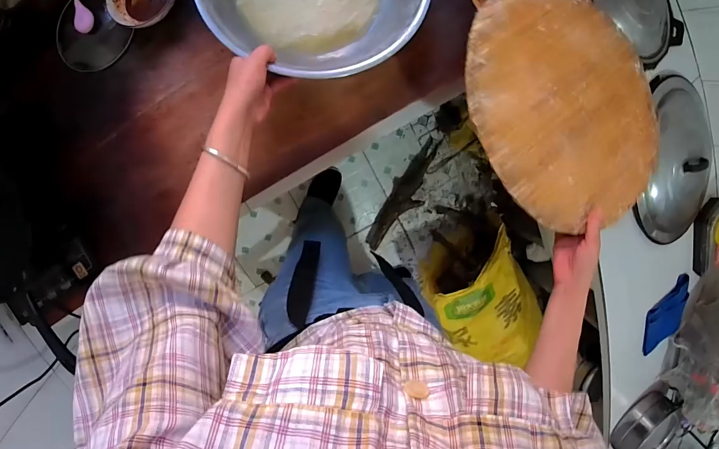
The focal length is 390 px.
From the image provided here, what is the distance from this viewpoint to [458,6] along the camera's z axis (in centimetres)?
56.7

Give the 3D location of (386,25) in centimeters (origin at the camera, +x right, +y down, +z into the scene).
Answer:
(4.4, -27.8, 49.0)

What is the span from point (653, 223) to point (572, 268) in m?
0.491

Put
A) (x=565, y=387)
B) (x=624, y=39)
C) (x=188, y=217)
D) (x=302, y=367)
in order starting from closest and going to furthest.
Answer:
(x=302, y=367) → (x=188, y=217) → (x=565, y=387) → (x=624, y=39)

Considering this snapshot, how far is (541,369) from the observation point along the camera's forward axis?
459mm

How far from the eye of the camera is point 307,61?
1.624 feet

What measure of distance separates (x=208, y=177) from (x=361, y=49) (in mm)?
276

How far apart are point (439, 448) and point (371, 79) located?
0.510 metres

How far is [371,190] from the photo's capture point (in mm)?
1423

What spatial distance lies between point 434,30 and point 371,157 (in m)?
0.810

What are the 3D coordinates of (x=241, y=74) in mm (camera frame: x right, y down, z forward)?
(-132, -169, 398)

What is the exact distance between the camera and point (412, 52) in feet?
1.867

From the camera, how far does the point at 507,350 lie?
142.5 centimetres

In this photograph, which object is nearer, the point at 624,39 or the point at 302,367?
the point at 302,367

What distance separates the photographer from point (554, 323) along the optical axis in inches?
18.74

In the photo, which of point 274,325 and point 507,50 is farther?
point 274,325

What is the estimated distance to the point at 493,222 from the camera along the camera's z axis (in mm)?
1521

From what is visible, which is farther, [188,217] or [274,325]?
[274,325]

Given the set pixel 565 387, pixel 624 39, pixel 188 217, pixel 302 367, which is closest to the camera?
pixel 302 367

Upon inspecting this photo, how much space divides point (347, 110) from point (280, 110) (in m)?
0.104

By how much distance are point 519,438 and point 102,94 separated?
27.44 inches

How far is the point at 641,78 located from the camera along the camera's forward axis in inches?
19.83

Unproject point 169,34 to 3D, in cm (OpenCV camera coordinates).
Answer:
(-29.7, -30.1, 50.4)
